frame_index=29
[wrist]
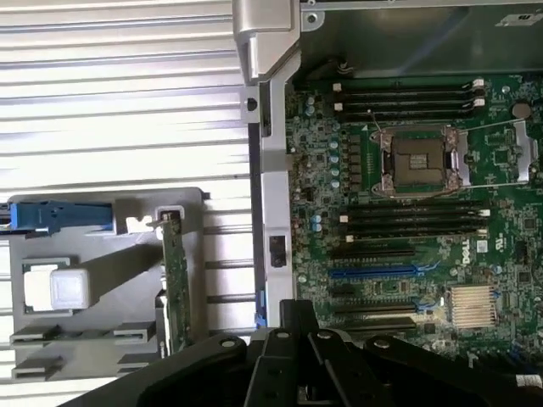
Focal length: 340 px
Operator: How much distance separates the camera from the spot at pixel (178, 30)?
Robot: 37.5 centimetres
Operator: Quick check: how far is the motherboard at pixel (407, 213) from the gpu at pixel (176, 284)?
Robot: 24.7 centimetres
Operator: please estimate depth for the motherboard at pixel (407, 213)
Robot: 35.3 centimetres
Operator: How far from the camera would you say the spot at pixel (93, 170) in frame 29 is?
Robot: 38.0 centimetres
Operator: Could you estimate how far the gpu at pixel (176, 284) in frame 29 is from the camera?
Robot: 31.8 centimetres
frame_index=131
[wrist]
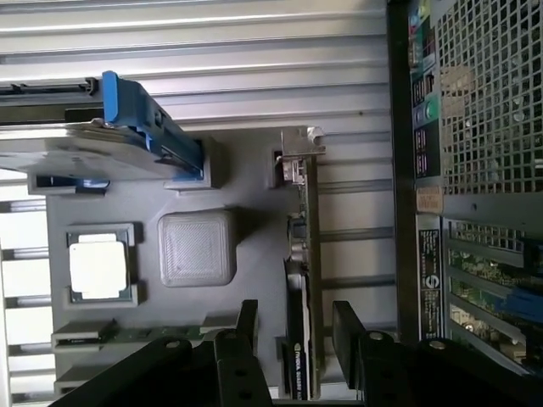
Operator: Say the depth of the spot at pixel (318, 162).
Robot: 27.3 centimetres
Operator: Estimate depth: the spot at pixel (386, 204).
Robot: 27.2 centimetres
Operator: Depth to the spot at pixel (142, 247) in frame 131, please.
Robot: 26.6 centimetres
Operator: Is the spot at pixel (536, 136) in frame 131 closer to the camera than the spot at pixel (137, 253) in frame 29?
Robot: Yep
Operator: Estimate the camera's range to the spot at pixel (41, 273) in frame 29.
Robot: 35.8 centimetres
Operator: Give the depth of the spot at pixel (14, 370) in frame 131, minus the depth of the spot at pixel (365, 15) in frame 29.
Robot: 5.7 centimetres
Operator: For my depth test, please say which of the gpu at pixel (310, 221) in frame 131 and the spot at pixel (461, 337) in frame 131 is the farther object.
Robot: The spot at pixel (461, 337) in frame 131
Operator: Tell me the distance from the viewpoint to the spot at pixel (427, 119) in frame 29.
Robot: 35.3 centimetres
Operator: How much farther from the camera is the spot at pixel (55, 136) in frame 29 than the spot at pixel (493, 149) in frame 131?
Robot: 21.4 centimetres
